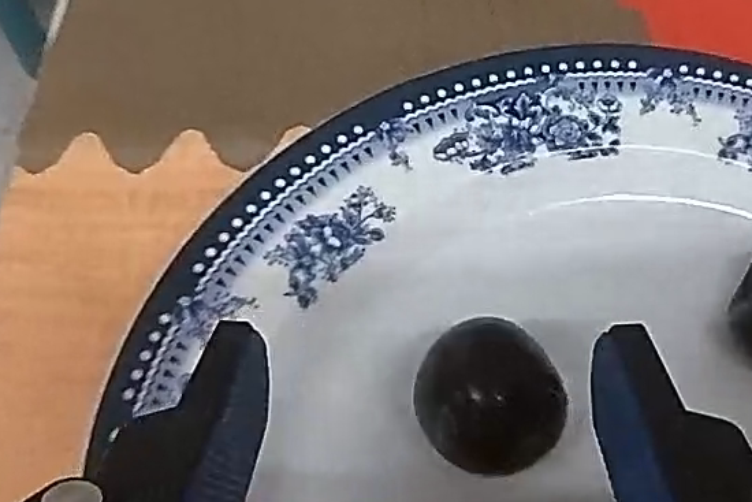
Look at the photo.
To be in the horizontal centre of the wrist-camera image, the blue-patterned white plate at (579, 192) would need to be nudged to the left.
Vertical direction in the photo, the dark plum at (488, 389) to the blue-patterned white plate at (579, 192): up.
